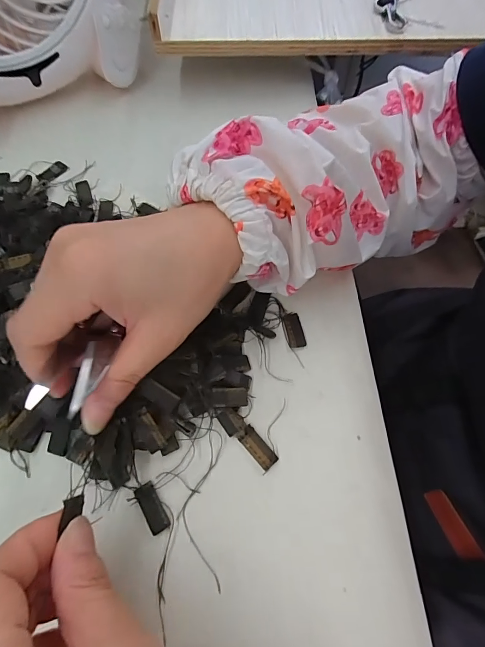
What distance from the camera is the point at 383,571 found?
177 mm

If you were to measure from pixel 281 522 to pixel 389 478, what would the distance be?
0.06 m

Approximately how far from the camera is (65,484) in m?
0.19

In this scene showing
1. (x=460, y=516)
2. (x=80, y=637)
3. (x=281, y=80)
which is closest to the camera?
(x=80, y=637)

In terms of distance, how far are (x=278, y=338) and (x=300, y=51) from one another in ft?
0.84

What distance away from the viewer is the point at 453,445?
315 mm

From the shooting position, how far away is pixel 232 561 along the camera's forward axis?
17.9 centimetres

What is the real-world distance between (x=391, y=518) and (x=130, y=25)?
16.53 inches

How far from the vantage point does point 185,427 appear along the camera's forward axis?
0.641 ft

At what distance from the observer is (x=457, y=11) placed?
1.738 feet

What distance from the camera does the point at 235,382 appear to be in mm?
211

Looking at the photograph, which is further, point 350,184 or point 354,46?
point 354,46

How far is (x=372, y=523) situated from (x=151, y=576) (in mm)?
111

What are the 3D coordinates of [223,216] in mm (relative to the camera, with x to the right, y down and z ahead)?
(-9, -51, 174)

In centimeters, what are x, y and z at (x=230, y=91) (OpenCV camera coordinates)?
(-1.2, -22.2, 35.1)

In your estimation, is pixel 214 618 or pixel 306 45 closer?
pixel 214 618

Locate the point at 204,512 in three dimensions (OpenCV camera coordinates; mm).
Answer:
(-19, 96, 187)

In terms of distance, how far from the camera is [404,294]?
496mm

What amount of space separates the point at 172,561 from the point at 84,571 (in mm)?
58

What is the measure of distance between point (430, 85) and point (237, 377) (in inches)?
8.98

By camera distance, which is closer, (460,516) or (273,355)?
(273,355)

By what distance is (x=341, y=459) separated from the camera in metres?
0.20

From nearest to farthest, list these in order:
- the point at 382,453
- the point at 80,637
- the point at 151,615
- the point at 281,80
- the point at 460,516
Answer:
the point at 80,637 < the point at 151,615 < the point at 382,453 < the point at 460,516 < the point at 281,80
